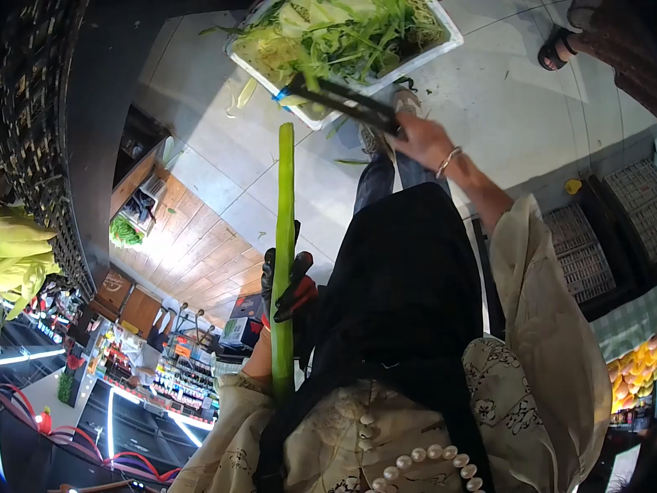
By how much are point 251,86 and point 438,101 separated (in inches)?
28.46

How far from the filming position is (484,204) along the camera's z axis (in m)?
0.310

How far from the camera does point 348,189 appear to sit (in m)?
1.174

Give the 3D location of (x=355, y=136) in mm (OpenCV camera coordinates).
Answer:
(112, -440, 951)

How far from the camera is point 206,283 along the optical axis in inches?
93.85

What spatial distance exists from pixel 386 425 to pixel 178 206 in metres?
1.771

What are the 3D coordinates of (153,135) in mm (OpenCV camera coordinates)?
(-889, -575, 979)

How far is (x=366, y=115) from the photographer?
0.352 m

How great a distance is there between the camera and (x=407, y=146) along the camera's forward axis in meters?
0.364

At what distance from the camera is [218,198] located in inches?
55.12

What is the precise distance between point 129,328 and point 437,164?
13.152 feet

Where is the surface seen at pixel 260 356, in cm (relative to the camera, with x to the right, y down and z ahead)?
(-10.5, 17.1, 35.7)

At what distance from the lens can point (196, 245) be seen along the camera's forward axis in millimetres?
1839

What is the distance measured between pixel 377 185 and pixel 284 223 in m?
0.528

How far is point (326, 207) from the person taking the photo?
1.268m

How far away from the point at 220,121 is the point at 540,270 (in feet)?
3.971

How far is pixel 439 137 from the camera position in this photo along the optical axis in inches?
13.51

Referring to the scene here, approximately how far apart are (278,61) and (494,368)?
0.928 metres
